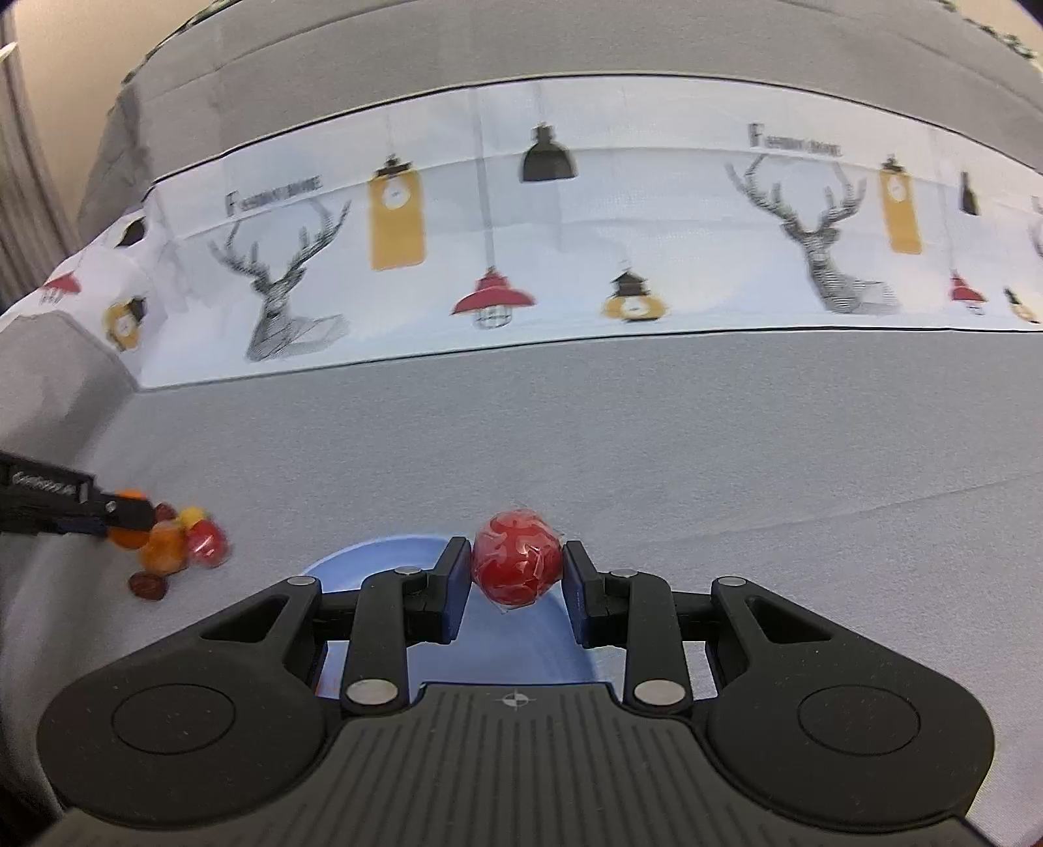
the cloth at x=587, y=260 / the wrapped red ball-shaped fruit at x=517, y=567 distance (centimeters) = 41
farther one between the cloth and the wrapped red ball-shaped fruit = cloth
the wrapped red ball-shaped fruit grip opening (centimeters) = 3
